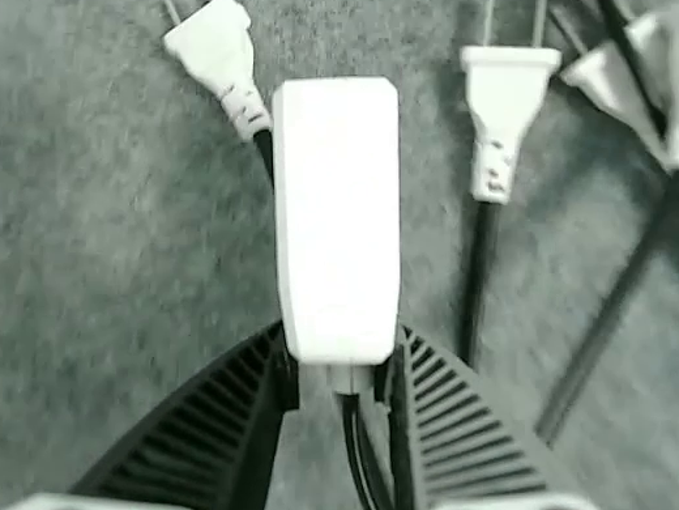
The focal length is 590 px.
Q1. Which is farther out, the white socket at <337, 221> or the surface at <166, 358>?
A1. The surface at <166, 358>.

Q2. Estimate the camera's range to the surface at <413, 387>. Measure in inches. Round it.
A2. 4 in.

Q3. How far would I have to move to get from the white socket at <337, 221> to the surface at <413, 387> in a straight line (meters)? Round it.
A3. 0.03 m.

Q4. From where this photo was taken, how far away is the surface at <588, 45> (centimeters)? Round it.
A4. 15 cm.

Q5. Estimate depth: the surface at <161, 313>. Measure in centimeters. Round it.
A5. 19 cm.

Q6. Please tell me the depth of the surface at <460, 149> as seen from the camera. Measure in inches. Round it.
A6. 6 in.

